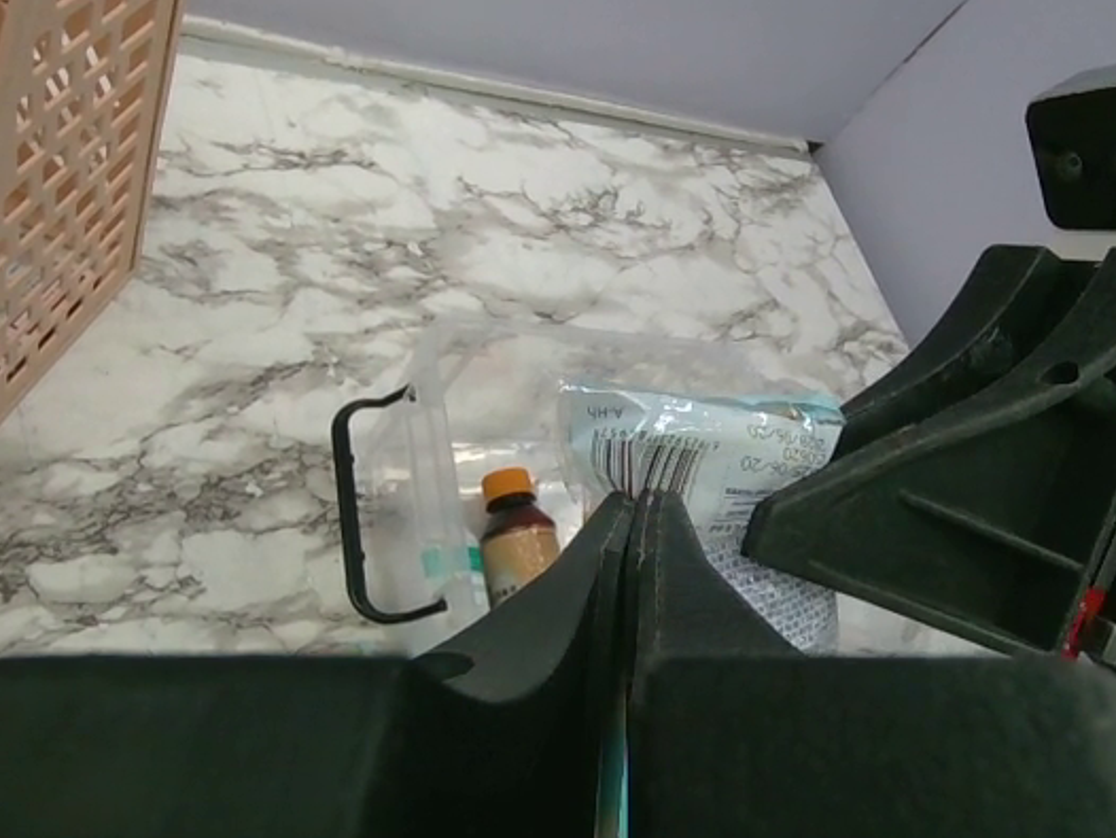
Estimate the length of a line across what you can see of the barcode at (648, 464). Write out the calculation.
Actual size ≈ 2.1 cm
Opposite edges: (589, 461), (700, 468)
Size in the image = √((700 − 589)² + (468 − 461)²) = 111 px
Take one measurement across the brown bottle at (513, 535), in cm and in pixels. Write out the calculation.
Actual size ≈ 4.1 cm
Opposite edges: (481, 540), (555, 529)
Size in the image = √((555 − 481)² + (540 − 529)²) = 75 px
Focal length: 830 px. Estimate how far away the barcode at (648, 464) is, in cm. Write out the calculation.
Distance from the camera = focal length × actual size / size in the image = 830 × 2.1 / 111 = 15.7 cm
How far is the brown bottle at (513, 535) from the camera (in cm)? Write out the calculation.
Distance from the camera = focal length × actual size / size in the image = 830 × 4.1 / 75 = 45.4 cm
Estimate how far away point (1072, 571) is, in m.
0.186
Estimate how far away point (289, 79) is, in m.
0.570
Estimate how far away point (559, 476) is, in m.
0.544
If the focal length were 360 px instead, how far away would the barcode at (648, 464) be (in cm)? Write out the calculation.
Distance from the camera = focal length × actual size / size in the image = 360 × 2.1 / 111 = 6.8 cm
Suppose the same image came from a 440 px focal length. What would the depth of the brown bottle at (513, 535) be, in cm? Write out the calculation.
Distance from the camera = focal length × actual size / size in the image = 440 × 4.1 / 75 = 24.1 cm
